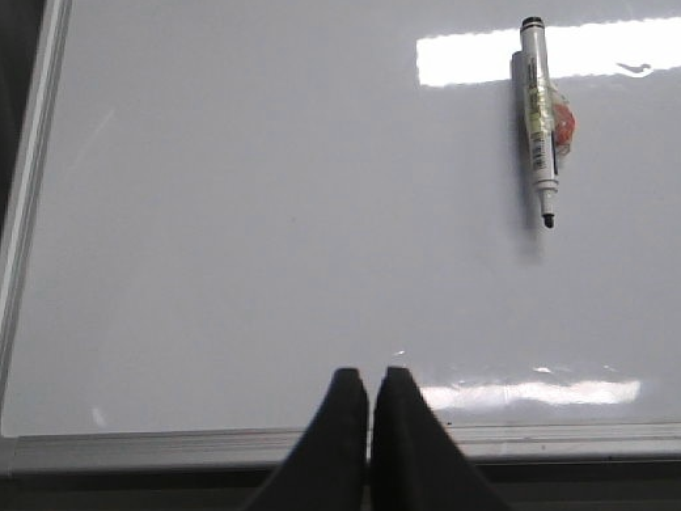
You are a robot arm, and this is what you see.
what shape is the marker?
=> It's a long, thin cylinder that narrows at the tip.
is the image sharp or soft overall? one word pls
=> Soft
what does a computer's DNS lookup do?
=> Turns domain names into IP addresses
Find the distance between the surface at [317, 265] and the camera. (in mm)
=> Roughly 373 mm
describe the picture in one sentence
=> An uncapped black-tipped marker is held against a framed white board by something red and clear behind it, with dark gripper fingers at the bottom of the view.
